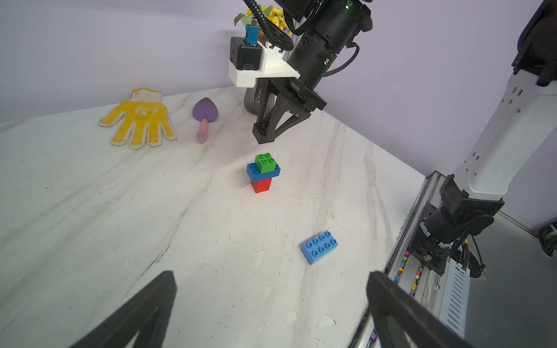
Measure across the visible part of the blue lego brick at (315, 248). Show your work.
Real span ≈ 6.6 cm
Edge pixels: (304, 256), (332, 236)
Span in the image = √((332 − 304)² + (256 − 236)²) = 34 px
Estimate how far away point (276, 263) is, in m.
0.333
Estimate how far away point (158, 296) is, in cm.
8.0
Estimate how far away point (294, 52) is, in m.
0.285
